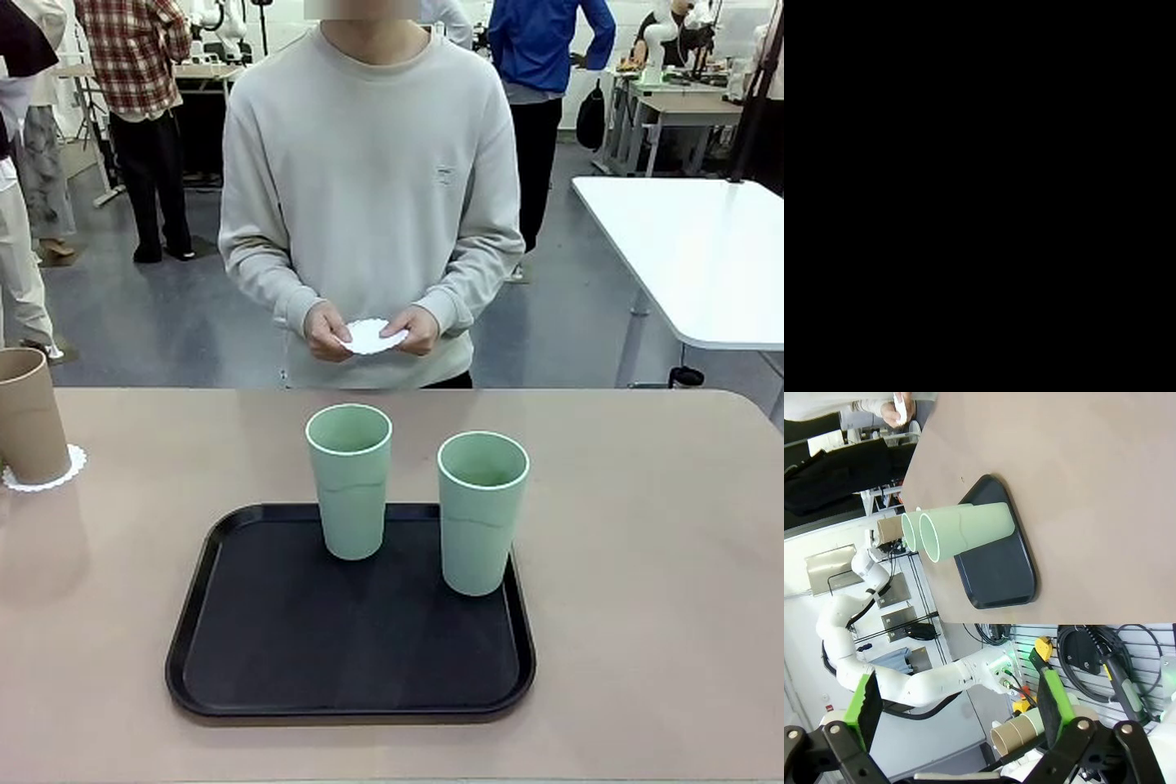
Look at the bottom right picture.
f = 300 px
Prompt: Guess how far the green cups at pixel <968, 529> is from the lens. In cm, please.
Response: 49

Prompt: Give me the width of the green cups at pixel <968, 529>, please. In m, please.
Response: 0.07

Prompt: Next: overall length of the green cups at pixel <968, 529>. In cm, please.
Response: 17

